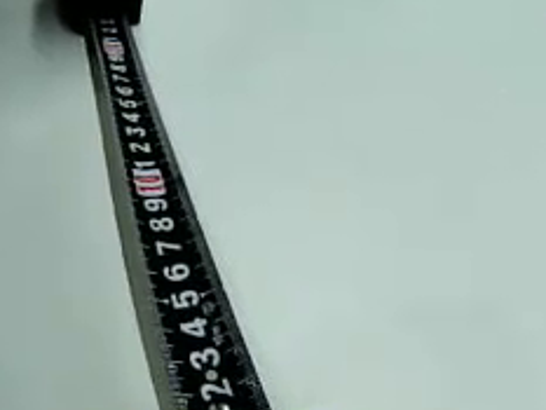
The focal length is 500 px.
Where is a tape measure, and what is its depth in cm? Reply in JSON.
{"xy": [212, 390], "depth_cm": 11.6}
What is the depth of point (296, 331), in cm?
14.7
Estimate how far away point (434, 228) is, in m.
0.18
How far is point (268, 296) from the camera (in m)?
0.15
